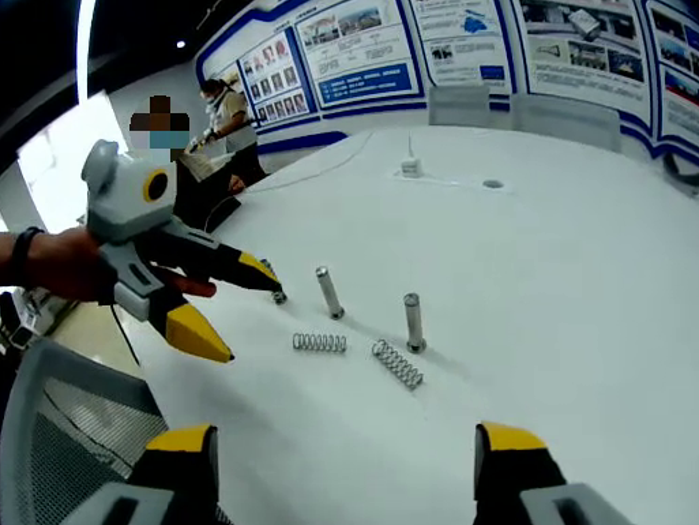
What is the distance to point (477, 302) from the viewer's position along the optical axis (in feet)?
0.861

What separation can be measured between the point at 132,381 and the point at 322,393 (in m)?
0.258

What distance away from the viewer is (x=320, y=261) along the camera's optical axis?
1.274 ft

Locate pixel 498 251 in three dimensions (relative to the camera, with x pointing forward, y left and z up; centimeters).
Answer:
(31.8, -18.1, 1.7)

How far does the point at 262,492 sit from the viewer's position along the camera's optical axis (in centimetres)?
15.3

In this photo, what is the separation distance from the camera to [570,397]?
0.154m

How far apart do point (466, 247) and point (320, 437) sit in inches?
10.73

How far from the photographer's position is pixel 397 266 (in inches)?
13.35

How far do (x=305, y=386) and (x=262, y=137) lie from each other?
13.232ft

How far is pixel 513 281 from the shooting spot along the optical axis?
0.272 metres

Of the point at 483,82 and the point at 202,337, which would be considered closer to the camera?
the point at 202,337

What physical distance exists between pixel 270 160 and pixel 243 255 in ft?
13.087

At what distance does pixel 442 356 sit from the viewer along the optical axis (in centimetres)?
22.3

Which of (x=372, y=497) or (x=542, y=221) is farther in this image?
(x=542, y=221)

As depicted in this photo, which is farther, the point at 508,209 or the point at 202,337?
the point at 508,209

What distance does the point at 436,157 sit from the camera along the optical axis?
0.664m

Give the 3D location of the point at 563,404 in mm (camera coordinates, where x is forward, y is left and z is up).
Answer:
(153, -164, -101)
